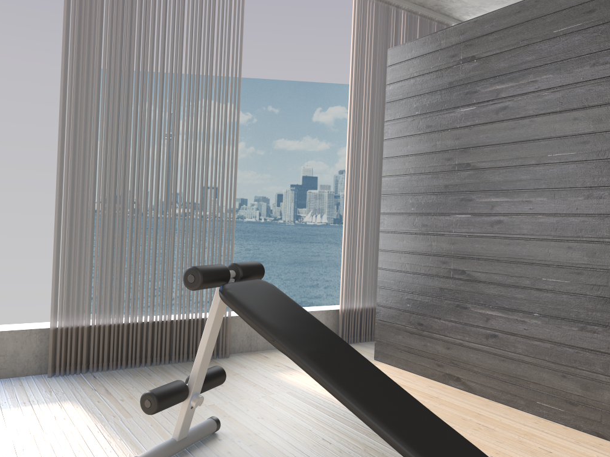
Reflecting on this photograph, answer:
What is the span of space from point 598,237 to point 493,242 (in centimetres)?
56

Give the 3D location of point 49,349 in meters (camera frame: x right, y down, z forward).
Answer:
(-1.41, 0.67, 2.96)

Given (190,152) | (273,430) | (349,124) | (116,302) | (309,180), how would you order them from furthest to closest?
(309,180) → (349,124) → (190,152) → (116,302) → (273,430)

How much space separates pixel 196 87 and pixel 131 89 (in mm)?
416

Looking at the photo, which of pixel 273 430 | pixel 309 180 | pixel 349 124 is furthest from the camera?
pixel 309 180

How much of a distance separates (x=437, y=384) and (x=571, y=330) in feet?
2.92

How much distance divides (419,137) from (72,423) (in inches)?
98.2

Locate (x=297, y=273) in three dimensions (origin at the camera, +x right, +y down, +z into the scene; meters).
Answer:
(-0.48, 2.76, 32.91)

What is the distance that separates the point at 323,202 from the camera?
33.0m

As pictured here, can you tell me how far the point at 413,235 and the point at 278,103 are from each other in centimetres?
3043

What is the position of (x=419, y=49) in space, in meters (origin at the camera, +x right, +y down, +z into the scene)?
(0.74, -1.15, 3.43)

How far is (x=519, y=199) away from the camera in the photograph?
2800mm

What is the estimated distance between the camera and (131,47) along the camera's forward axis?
3160mm

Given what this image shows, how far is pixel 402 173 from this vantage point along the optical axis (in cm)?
352

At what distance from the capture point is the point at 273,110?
3274 centimetres

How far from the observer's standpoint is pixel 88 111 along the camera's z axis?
3.04 m

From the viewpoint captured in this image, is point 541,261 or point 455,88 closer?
point 541,261

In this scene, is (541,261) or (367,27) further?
(367,27)

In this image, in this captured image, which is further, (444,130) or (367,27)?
(367,27)

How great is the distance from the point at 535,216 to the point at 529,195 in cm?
12

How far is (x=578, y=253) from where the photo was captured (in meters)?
2.53

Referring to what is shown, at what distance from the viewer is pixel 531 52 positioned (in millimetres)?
2771

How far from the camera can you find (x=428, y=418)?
1752 mm
